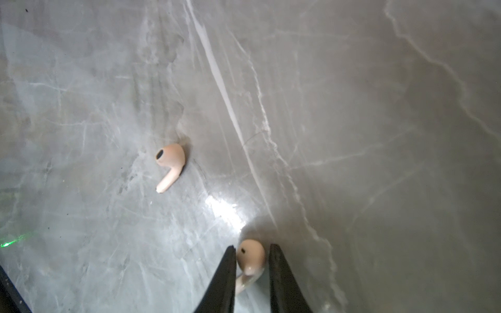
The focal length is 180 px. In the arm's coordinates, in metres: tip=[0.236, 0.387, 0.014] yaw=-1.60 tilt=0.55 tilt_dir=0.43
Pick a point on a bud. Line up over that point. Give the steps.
Bud: pixel (251, 259)
Going straight down, the gripper lands at: (250, 256)
Gap right in the picture ≈ 0.001 m
Gap up in the picture ≈ 0.000 m
Picture right, in the arm's axes = (cos(yaw), sin(yaw)) = (cos(-1.60), sin(-1.60)) = (-0.029, -1.000)
Picture up, in the arm's axes = (-sin(yaw), cos(yaw)) = (1.000, -0.029)
Move = gap right × picture right + gap up × picture up = 0.001 × (-0.029, -1.000) + 0.000 × (1.000, -0.029) = (0.000, -0.001) m
Target = tip + move = (0.236, 0.387) + (0.000, -0.001) = (0.236, 0.386) m
Length of the move = √(0.000² + (-0.001)²) = 0.001 m
Lined up before the move (within 0.02 m)? 0.001 < 0.02, so yes
